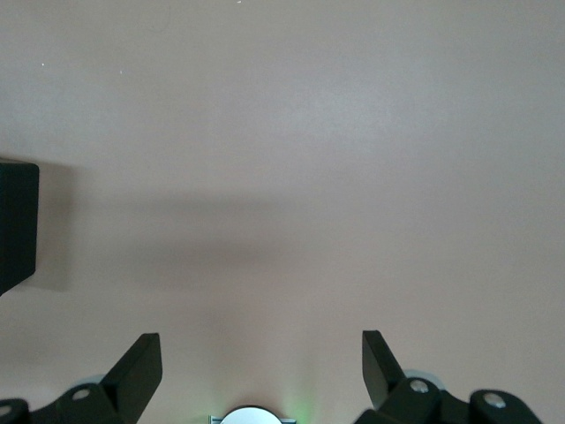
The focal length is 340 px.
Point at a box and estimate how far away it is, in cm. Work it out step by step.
Position in the image: (18, 221)
Endpoints: (19, 162), (19, 283)
Apparent span = 283 − 162 = 121 px
Real span ≈ 22.0 cm
Distance from the camera = focal length × real span / apparent span = 340 × 22.0 / 121 = 61.8 cm
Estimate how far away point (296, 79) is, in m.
0.60
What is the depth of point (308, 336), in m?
0.69
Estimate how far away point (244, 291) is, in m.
0.68
